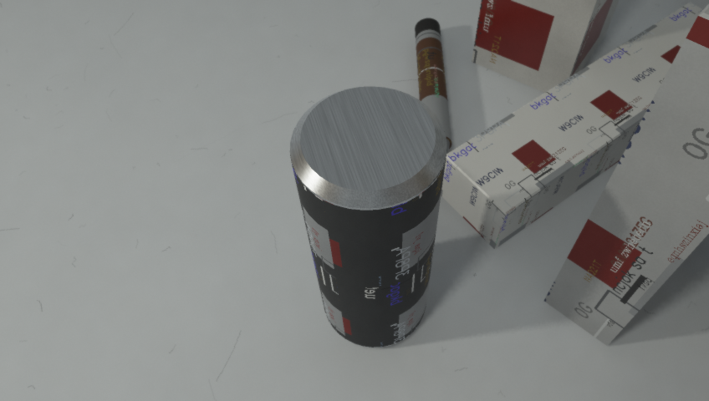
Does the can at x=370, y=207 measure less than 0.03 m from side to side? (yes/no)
no
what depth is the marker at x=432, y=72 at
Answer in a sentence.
It's about 0.371 m away.
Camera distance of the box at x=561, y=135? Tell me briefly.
Roughly 0.313 m from the viewpoint.
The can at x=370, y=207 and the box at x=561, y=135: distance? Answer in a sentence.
I get 0.173 m.
